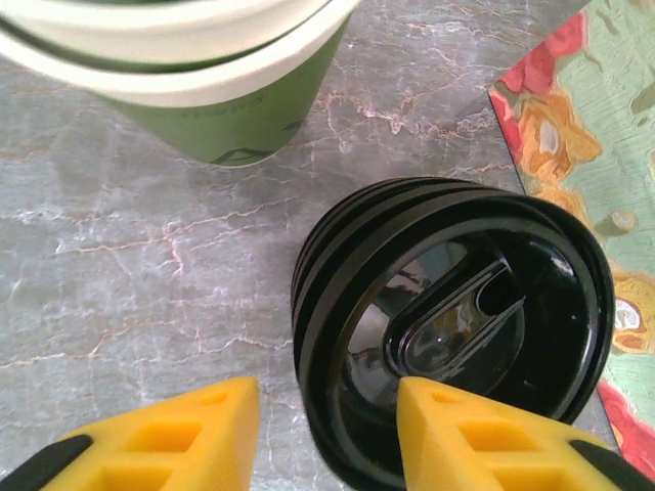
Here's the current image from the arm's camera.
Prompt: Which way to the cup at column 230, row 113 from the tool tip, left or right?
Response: left

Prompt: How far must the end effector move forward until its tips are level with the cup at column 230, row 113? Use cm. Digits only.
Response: 2

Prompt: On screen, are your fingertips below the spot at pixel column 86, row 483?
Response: no

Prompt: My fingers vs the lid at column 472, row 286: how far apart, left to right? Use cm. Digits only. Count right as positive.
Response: +4

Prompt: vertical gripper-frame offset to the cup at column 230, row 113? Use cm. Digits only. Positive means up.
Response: +6

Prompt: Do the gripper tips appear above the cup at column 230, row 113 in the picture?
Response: no

